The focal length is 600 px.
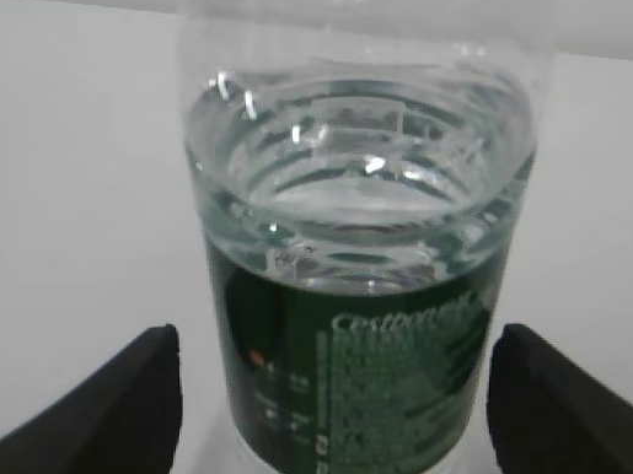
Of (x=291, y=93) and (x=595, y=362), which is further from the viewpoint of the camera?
(x=291, y=93)

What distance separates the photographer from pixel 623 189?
24.9 cm

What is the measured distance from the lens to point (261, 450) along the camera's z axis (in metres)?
0.126

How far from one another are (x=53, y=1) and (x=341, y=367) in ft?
1.401

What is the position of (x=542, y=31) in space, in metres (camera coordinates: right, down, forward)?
(0.144, -0.131, 0.380)

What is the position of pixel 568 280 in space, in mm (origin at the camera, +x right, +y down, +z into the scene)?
(87, 15, 208)

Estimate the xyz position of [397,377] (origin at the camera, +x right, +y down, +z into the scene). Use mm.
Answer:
(14, 24, 104)

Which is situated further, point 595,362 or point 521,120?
point 521,120

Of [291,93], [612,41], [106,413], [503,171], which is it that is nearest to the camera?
[106,413]

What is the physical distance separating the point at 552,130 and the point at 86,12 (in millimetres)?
315

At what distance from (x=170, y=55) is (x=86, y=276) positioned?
18.9 cm

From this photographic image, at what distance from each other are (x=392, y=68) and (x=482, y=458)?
0.255 m

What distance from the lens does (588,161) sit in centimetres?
26.6

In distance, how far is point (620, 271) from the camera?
0.211 m

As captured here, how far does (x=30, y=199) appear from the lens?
24.9cm

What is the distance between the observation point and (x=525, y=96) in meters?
0.317

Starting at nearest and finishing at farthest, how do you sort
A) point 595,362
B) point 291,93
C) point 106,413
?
1. point 106,413
2. point 595,362
3. point 291,93

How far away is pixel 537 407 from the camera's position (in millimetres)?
96

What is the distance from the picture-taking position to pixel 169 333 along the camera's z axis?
4.52 inches

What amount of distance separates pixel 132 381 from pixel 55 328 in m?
0.113

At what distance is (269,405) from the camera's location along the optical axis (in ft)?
0.374

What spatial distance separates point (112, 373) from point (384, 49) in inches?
12.90

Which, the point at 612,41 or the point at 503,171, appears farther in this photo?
the point at 612,41
